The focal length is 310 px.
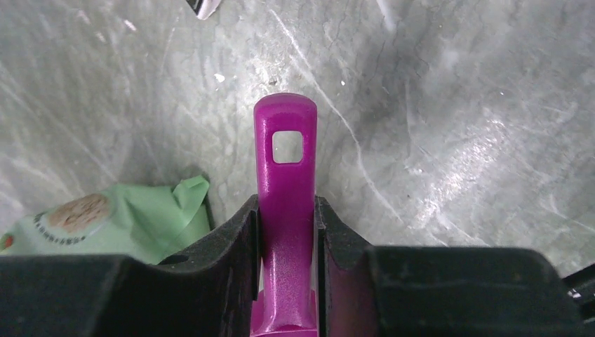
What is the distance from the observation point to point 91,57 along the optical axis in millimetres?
213

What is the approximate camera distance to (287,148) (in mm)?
182

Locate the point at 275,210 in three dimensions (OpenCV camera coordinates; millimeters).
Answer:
(-12, 18, 127)

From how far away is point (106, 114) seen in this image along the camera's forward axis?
24.0 cm

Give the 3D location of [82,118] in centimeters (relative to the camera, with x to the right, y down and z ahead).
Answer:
(-18.8, -4.1, 25.7)

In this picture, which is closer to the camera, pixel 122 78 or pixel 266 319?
pixel 266 319

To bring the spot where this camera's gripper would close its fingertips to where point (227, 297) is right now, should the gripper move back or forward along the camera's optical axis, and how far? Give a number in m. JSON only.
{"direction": "back", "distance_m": 0.064}

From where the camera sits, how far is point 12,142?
0.34 m

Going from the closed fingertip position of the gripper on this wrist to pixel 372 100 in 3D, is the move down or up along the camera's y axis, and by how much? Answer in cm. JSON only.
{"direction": "up", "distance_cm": 5.1}

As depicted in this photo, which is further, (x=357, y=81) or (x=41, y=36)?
(x=41, y=36)

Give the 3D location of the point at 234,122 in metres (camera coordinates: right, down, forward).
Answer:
(-0.043, -0.028, 0.190)

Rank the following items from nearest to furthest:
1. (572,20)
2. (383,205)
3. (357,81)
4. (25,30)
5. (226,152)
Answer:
1. (572,20)
2. (357,81)
3. (383,205)
4. (226,152)
5. (25,30)

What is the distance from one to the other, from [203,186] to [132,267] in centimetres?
19.3

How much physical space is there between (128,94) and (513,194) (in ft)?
0.81

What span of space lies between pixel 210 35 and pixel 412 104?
112 millimetres

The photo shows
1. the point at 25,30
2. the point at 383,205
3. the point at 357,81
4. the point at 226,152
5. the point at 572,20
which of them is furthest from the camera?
the point at 25,30

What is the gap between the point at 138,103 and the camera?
0.713 ft

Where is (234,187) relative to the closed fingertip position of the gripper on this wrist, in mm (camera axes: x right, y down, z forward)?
(-44, -4, 72)

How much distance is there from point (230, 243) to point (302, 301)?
0.07m

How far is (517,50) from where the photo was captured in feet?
0.37

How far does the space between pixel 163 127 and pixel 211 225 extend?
91 mm

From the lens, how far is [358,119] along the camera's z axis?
155mm

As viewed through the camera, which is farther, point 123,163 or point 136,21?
point 123,163

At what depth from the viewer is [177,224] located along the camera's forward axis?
0.23 metres

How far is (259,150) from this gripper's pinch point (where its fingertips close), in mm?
41

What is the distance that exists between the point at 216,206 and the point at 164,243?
0.05 meters

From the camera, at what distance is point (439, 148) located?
0.14 metres
